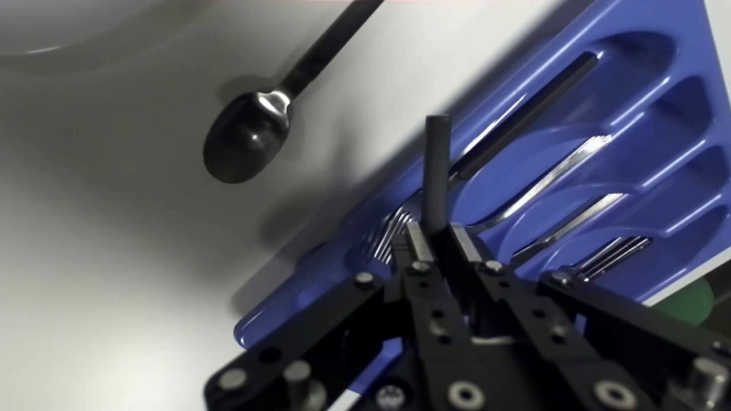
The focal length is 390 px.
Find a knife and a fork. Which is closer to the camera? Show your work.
Knife: at (437, 168), depth ≈ 16.3 cm
Fork: at (526, 117), depth ≈ 25.8 cm
Depths: 16.3 < 25.8
Closer to the camera: knife
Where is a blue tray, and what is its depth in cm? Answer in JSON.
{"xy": [688, 40], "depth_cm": 21.3}
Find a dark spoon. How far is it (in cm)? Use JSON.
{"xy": [248, 137], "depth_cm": 22.2}
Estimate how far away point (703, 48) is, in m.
0.217
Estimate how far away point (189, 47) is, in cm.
20.6
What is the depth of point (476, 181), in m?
0.281
